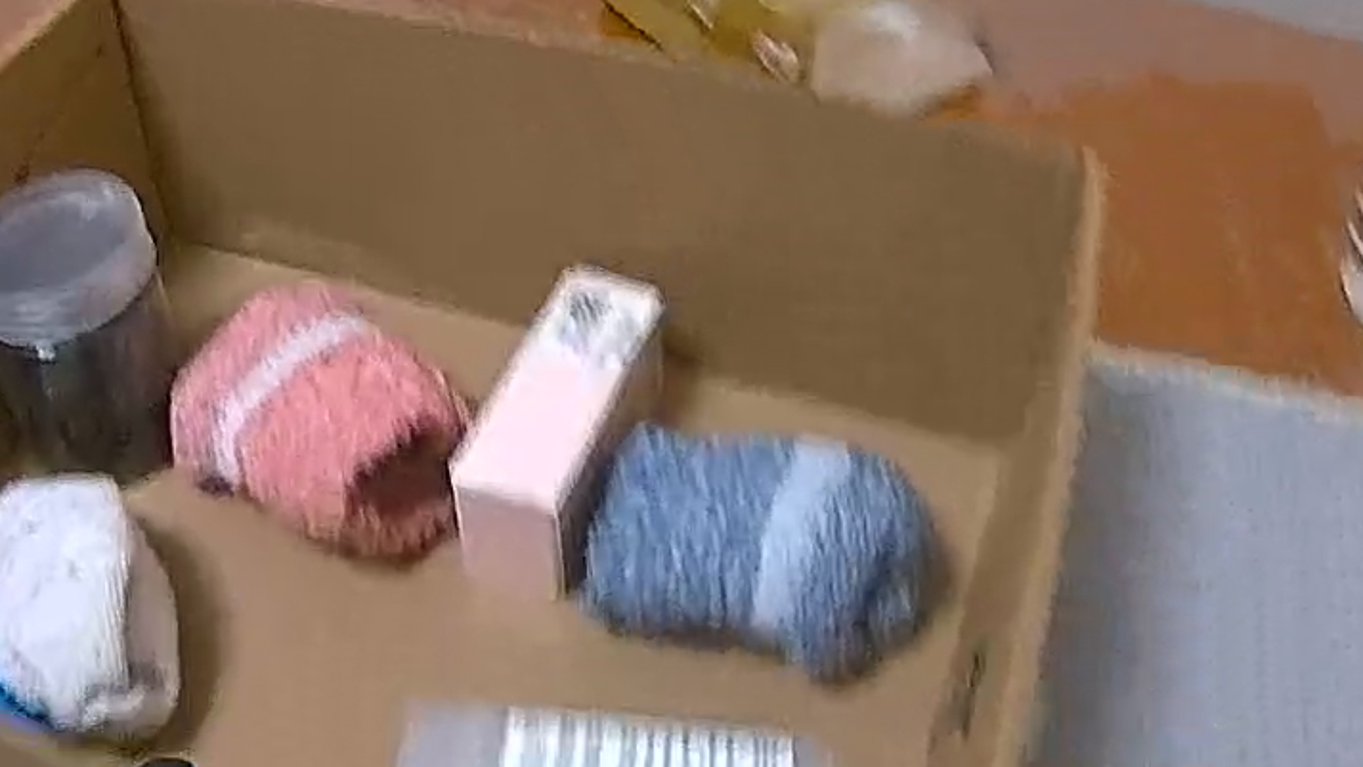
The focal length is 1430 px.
How far do you reckon the blue knitted roll located at <778, 544> is from the cardboard box located at <863, 276>?
8.0 centimetres.
need width of the blue knitted roll located at <778, 544>
5.0 centimetres.
What's the physical length of the blue knitted roll located at <778, 544>?
8.0 centimetres.
What's the camera's distance to the pink knitted roll located at <301, 406>?
34.5 centimetres.
what is distance of the blue knitted roll located at <778, 544> to the camera
31.8 centimetres.
The cardboard box located at <863, 276> is how far from the camera?
35.8 centimetres.
